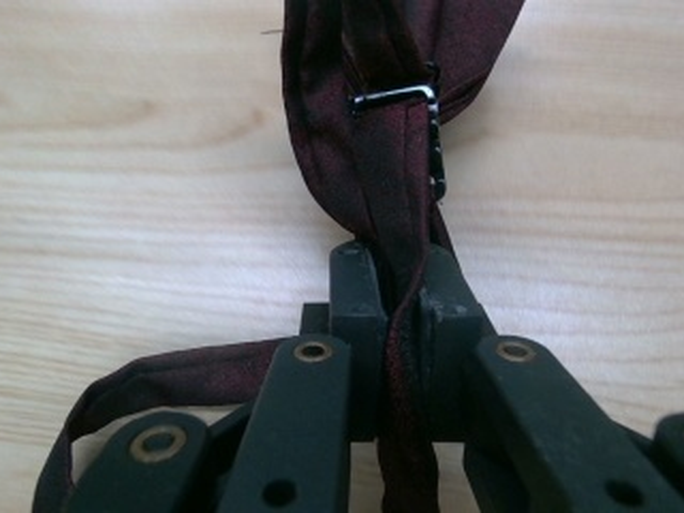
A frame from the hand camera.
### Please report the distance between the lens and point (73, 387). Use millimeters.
About 115 mm from the camera.

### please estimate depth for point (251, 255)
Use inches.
Point (251, 255) sits about 4.9 in away.

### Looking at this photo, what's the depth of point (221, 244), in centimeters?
Somewhere near 12.5 cm.

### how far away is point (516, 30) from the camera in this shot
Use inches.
5.6 in, roughly.

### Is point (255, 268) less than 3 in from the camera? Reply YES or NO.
NO

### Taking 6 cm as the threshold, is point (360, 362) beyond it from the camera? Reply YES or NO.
YES

